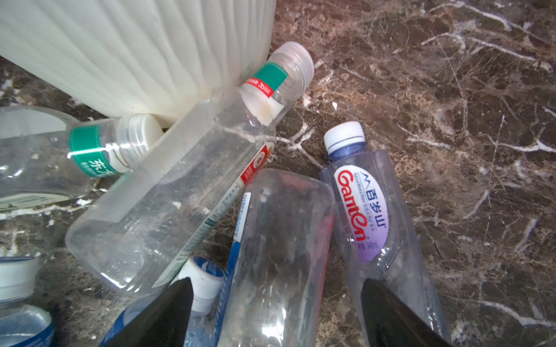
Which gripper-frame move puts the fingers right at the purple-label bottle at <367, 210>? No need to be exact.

Roughly 6 cm right, 1 cm up and 5 cm forward.

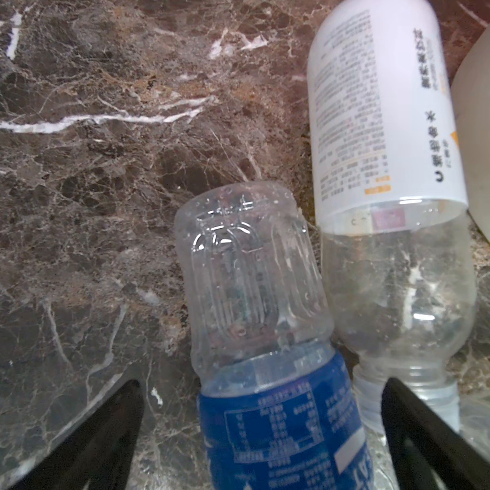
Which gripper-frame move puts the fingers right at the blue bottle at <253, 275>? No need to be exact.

Roughly 0 cm left, 3 cm up and 3 cm forward.

